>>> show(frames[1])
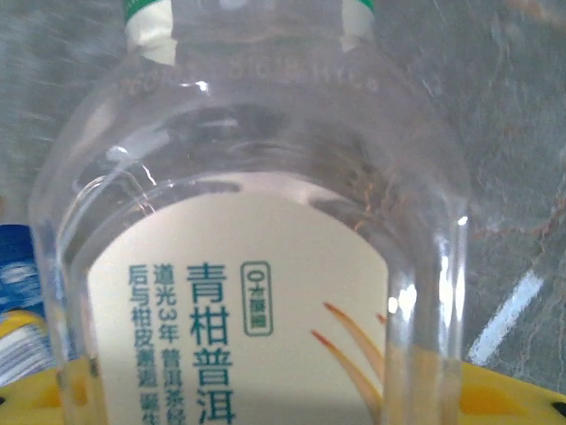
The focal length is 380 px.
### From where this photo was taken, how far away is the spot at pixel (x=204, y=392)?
51 millimetres

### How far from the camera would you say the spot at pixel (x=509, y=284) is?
134 millimetres

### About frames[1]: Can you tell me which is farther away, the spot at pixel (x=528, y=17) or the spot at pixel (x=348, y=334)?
the spot at pixel (x=528, y=17)

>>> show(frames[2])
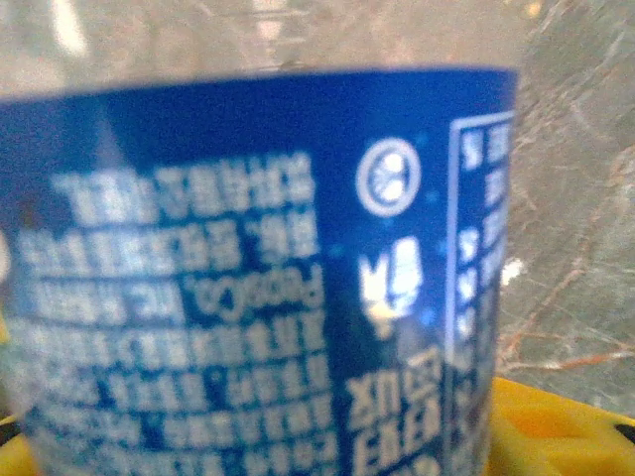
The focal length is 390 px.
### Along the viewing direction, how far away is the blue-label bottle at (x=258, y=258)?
42 millimetres

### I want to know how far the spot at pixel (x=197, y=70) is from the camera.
96 millimetres

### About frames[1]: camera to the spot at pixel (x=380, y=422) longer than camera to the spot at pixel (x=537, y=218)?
no

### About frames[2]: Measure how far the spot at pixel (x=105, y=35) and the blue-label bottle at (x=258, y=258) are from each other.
89 millimetres

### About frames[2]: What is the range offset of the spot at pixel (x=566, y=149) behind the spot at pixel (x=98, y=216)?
52 millimetres

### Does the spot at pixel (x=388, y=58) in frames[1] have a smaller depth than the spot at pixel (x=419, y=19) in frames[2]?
no

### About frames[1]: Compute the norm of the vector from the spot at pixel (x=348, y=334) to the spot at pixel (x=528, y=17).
140 millimetres

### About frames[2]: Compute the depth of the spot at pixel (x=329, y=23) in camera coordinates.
92 millimetres

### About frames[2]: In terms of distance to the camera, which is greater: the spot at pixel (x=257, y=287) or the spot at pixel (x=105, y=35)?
the spot at pixel (x=105, y=35)

